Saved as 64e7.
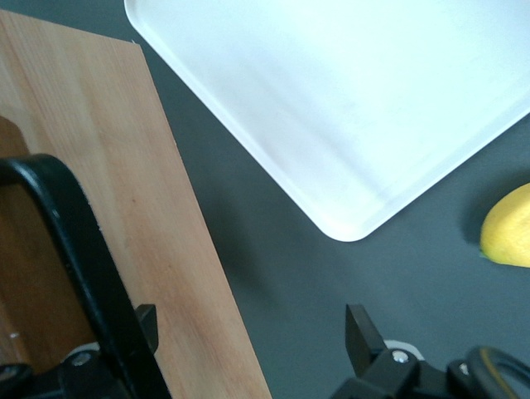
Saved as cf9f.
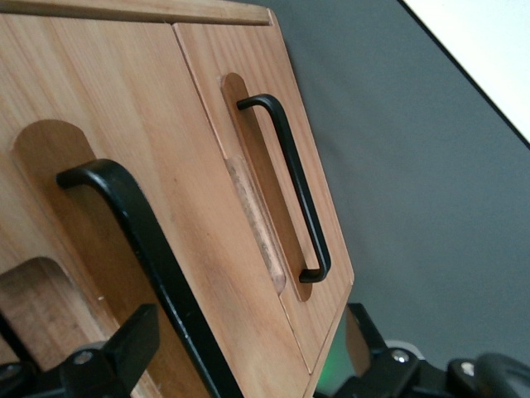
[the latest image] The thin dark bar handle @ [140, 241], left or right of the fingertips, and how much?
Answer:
4.0 centimeters to the left.
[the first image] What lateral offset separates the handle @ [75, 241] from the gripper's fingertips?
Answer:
5.0 centimeters to the left.
